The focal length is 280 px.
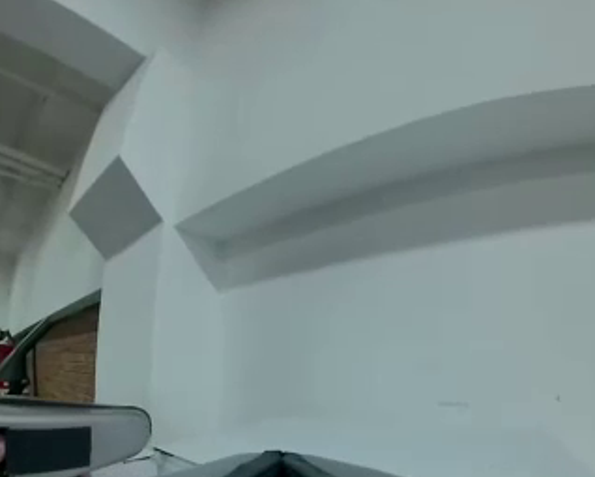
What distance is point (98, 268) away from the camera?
1.079 metres

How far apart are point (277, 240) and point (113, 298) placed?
0.546m

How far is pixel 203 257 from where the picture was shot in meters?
0.769

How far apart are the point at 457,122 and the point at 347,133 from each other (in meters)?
0.188

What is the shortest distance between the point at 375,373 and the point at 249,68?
858 millimetres

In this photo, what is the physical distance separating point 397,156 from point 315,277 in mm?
303

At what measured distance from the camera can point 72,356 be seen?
52.94 inches

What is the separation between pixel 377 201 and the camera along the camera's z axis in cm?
61.8

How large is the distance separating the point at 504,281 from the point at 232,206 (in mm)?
582

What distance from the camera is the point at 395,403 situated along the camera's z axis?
0.435 metres

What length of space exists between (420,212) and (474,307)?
0.215m

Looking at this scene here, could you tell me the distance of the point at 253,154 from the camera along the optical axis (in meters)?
0.639

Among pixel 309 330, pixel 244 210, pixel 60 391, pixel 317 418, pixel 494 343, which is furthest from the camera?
pixel 60 391

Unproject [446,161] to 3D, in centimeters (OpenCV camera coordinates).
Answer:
(29.2, -16.2, 53.9)

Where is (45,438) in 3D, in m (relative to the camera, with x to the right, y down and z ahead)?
(-0.114, 0.081, 0.078)

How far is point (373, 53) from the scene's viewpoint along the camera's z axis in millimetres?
554

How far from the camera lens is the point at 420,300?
491mm

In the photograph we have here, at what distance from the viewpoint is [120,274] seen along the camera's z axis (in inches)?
30.60

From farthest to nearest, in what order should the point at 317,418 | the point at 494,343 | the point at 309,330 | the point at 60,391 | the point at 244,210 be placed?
the point at 60,391
the point at 244,210
the point at 309,330
the point at 317,418
the point at 494,343

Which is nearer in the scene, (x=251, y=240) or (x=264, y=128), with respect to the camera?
(x=264, y=128)

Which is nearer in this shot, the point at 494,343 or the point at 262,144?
the point at 494,343

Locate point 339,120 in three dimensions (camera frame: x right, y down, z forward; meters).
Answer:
(0.078, -0.223, 0.534)
